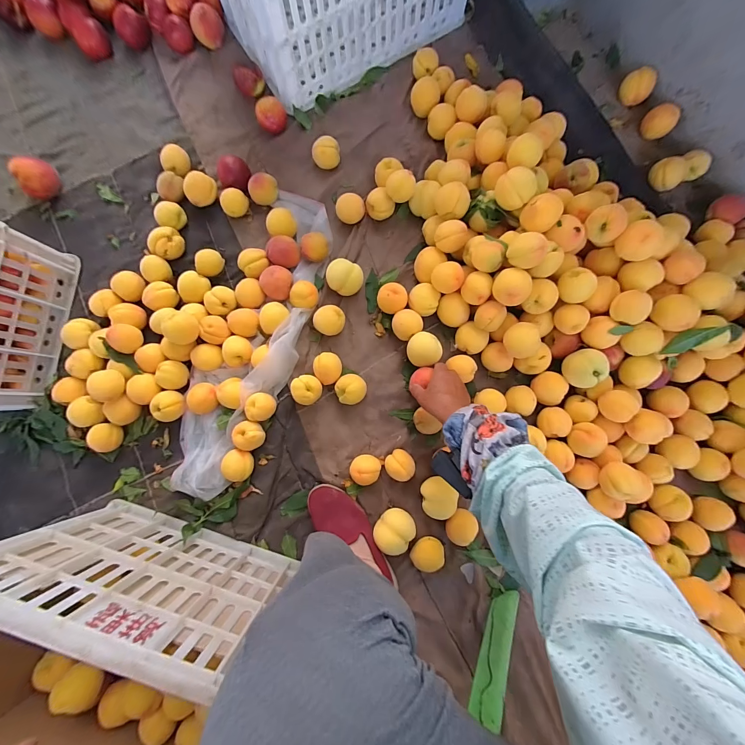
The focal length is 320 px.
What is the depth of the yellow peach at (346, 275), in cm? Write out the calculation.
Endpoints: (324, 277), (364, 277)
Physical size: about 8.0 cm
Apparent size = 364 - 324 = 40 px
Depth = focal length * physical size / apparent size = 320 * 8.0 / 40 = 64.0 cm
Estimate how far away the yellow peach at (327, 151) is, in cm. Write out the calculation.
Endpoints: (326, 135), (326, 171)
Physical size: about 7.7 cm
Apparent size = 171 - 135 = 36 px
Depth = focal length * physical size / apparent size = 320 * 7.7 / 36 = 68.4 cm
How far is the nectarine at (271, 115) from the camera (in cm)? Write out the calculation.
Endpoints: (271, 95), (272, 135)
Physical size: about 8.6 cm
Apparent size = sqrt((272 - 271)^2 + (135 - 95)^2) = 40 px
Depth = focal length * physical size / apparent size = 320 * 8.6 / 40 = 68.8 cm
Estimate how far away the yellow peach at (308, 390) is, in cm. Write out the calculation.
Endpoints: (289, 389), (323, 389)
Physical size: about 6.6 cm
Apparent size = 323 - 289 = 34 px
Depth = focal length * physical size / apparent size = 320 * 6.6 / 34 = 62.1 cm
